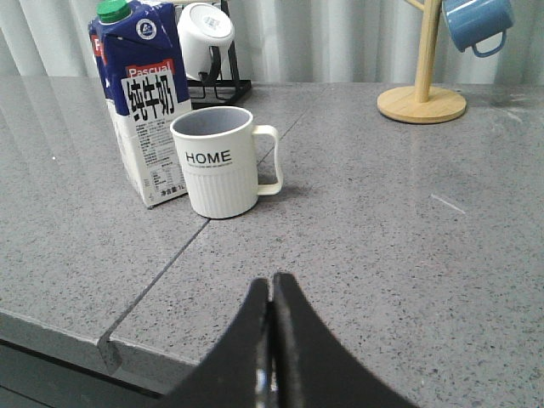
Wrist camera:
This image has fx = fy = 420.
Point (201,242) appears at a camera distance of 407 millimeters.
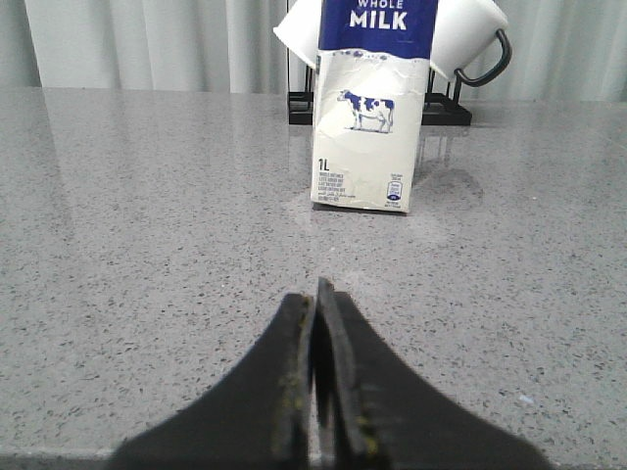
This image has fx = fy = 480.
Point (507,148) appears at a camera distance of 517 millimeters.
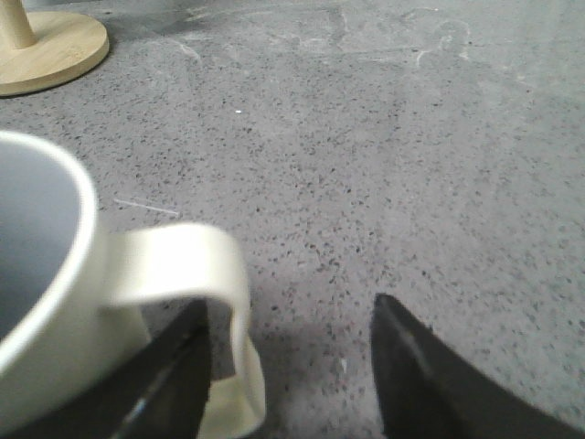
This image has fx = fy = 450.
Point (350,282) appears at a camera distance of 188 millimeters.
